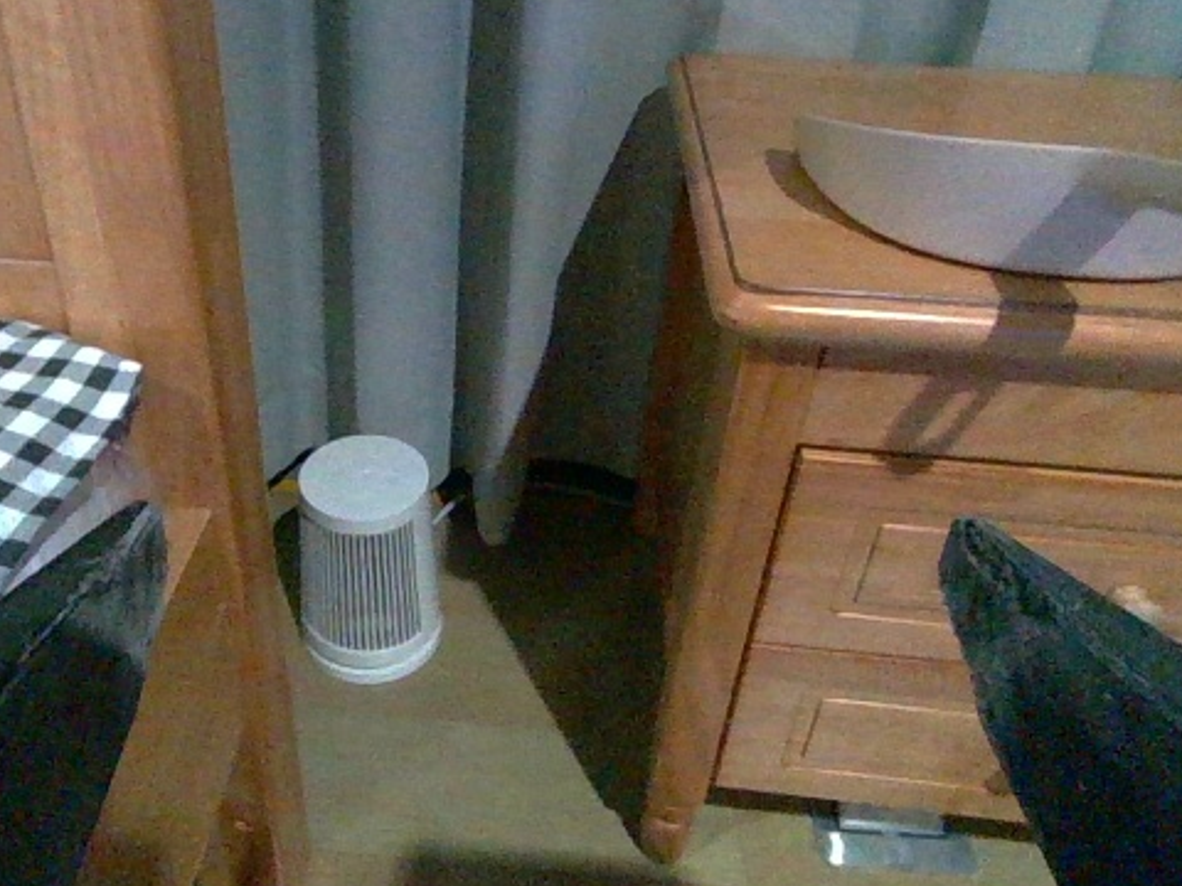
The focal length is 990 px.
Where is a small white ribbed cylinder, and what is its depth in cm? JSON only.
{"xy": [363, 554], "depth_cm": 81.9}
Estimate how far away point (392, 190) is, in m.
0.817
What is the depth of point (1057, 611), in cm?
8.5
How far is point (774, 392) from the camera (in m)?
0.487
